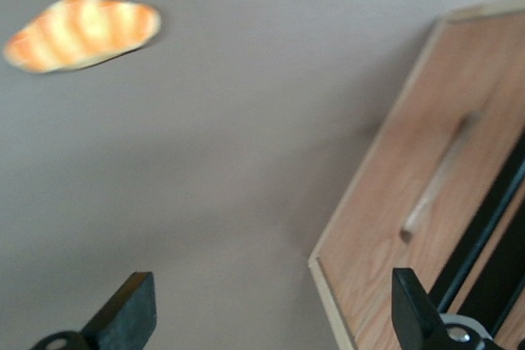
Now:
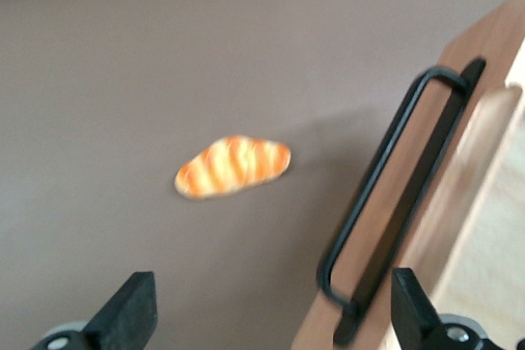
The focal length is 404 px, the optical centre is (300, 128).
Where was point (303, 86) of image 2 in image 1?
out of view
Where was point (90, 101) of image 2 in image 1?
out of view
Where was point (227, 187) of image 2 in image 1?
[75, 59]
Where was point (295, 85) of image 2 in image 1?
out of view
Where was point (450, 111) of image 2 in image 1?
moved
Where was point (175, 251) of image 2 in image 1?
[25, 136]
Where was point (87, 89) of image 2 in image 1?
out of view
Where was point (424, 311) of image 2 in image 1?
on the gripper
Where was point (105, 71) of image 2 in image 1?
out of view
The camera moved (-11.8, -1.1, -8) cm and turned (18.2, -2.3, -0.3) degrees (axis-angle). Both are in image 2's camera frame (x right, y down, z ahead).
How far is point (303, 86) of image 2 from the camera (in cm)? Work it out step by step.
Match in image 1: out of view, so can't triangulate
Depth ≈ 53.0 cm
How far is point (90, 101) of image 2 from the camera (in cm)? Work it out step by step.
Match in image 1: out of view, so can't triangulate
Depth ≈ 49.4 cm
